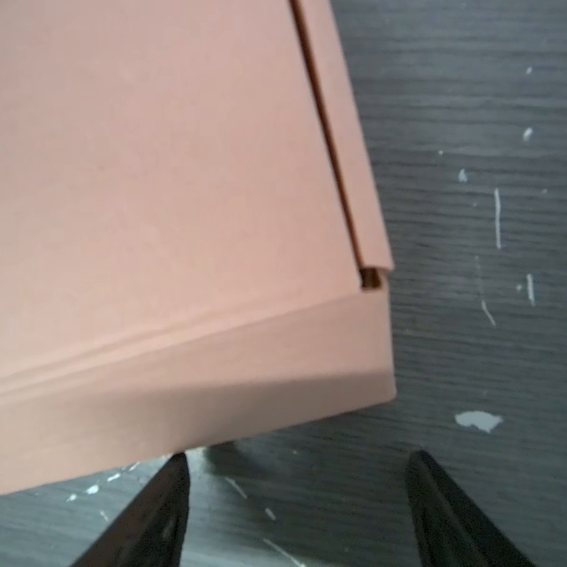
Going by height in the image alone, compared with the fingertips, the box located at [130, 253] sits higher.
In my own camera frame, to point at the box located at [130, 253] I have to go up.
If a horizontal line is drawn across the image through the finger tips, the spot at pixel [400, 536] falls below it.
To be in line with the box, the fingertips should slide 0.036 m left.
